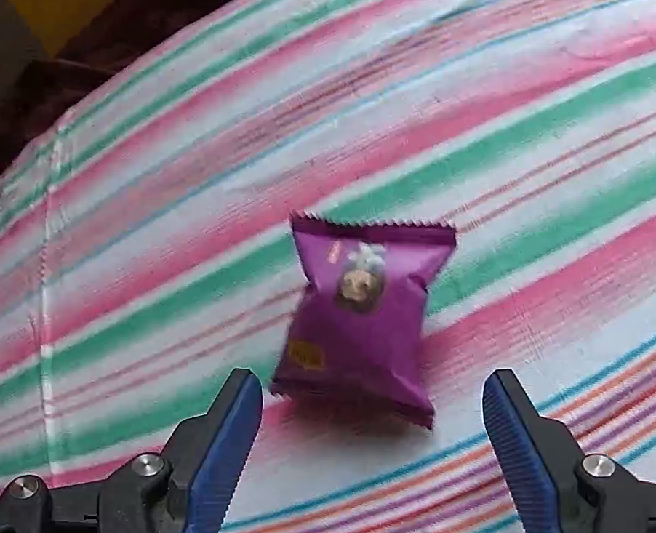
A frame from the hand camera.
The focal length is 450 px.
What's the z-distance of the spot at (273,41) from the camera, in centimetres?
24.1 cm

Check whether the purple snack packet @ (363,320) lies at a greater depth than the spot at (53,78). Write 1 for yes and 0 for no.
0

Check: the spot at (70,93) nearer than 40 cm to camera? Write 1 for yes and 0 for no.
0

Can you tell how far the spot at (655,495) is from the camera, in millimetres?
63 mm

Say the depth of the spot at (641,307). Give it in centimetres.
12.8 cm

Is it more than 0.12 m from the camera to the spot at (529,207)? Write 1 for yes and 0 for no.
1

